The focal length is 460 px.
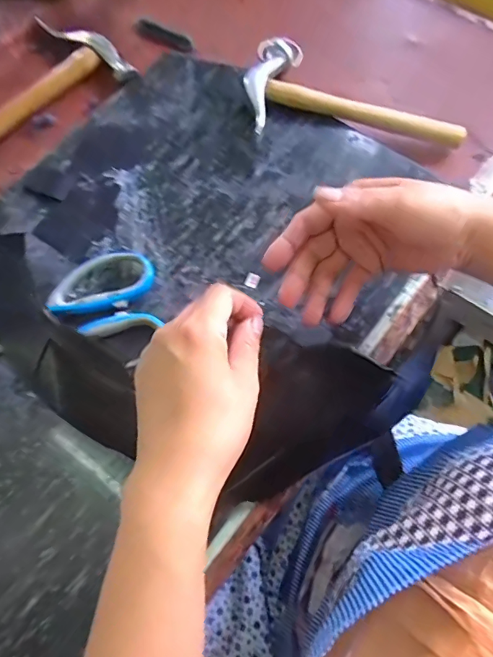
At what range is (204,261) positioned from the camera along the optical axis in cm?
39.9

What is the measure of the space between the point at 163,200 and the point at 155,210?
12 millimetres

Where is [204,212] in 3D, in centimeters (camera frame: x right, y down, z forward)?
(-3.8, -10.6, 41.6)

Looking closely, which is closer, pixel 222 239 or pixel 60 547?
pixel 60 547

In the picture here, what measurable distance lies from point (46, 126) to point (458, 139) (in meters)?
0.40

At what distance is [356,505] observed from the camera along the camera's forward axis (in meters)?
0.39

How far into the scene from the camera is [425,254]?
30.6 cm

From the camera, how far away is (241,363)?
0.27 metres

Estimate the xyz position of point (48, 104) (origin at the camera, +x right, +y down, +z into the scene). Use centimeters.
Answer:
(-19.7, -22.3, 45.5)

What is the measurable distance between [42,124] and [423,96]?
395mm

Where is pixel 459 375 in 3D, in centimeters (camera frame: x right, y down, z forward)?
(50.6, 11.1, 108.7)

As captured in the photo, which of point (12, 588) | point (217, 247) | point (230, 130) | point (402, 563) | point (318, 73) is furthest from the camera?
point (318, 73)

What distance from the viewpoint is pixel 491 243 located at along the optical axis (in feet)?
0.96

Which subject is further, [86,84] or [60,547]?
[86,84]

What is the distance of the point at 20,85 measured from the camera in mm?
461

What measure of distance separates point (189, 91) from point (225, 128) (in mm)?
54

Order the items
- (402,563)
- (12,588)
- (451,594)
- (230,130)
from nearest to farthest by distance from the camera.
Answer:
(451,594)
(402,563)
(12,588)
(230,130)

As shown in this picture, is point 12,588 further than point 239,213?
No

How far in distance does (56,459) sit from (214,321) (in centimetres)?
18.2

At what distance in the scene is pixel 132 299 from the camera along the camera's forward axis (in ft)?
1.25

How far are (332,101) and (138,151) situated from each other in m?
0.19

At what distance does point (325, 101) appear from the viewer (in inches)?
17.36

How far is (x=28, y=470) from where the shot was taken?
339 mm
